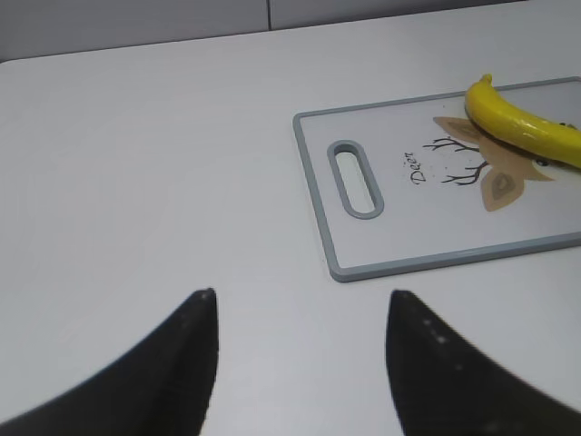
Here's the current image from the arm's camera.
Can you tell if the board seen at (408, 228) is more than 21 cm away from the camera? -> Yes
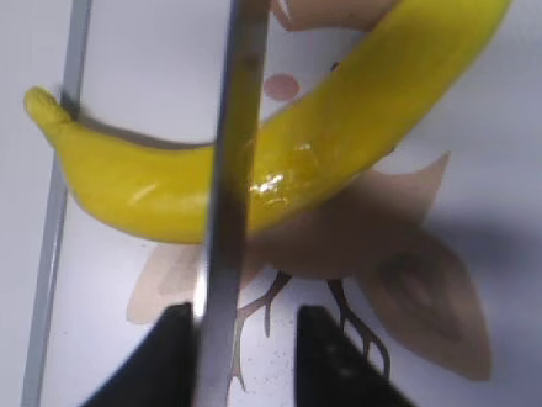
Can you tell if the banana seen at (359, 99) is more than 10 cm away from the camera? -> Yes
